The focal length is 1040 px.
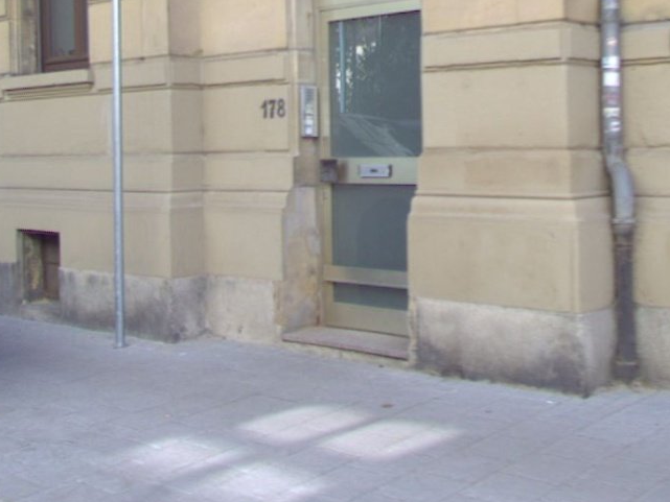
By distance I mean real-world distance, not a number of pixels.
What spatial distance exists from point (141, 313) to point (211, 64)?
69.4 inches

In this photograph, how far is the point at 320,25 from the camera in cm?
690

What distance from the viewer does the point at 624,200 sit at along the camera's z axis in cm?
557

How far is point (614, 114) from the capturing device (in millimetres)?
5662

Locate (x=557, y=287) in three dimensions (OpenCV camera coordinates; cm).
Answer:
(115, 18, 541)

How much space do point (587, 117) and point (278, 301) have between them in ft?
7.81

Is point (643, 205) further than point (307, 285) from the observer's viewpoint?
No

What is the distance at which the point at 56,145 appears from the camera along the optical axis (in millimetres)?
8177

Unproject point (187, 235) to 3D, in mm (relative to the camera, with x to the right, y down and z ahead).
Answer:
(-1011, -110, 7228)

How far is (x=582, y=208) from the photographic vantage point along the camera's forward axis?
5461mm

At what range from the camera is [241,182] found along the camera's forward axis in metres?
7.16

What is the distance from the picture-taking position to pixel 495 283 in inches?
223

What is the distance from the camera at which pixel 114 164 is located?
7720 mm

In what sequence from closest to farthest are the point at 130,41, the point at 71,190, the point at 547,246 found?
the point at 547,246 < the point at 130,41 < the point at 71,190

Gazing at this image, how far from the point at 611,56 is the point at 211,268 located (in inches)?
123

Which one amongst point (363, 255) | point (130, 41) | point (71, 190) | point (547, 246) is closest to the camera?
point (547, 246)

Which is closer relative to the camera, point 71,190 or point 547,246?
point 547,246

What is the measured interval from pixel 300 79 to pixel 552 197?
211cm

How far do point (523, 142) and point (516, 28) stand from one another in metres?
0.61

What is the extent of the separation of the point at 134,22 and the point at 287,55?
1.29 metres

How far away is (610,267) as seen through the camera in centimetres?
549

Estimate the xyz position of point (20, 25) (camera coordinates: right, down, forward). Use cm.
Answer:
(-262, -183, 860)
